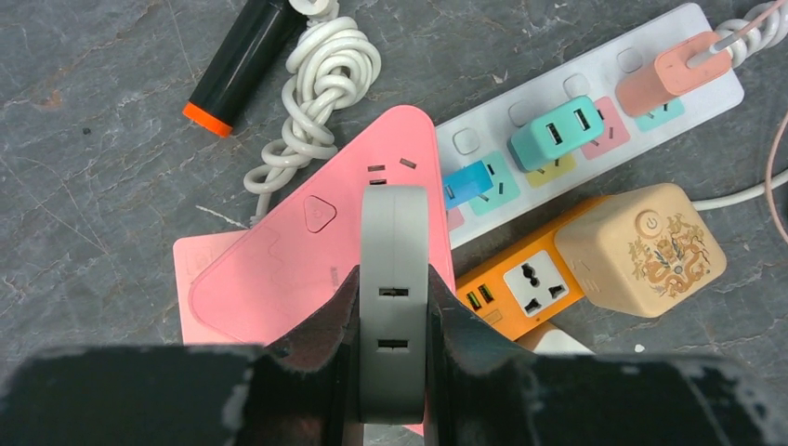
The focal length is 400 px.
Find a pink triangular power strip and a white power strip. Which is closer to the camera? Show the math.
Pink triangular power strip: pixel (280, 271), depth ≈ 17.3 cm
White power strip: pixel (474, 135), depth ≈ 26.6 cm
Comparison: 17.3 < 26.6
Closer to the camera: pink triangular power strip
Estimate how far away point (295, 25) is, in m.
0.278
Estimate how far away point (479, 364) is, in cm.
6.0
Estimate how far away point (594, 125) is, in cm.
22.3
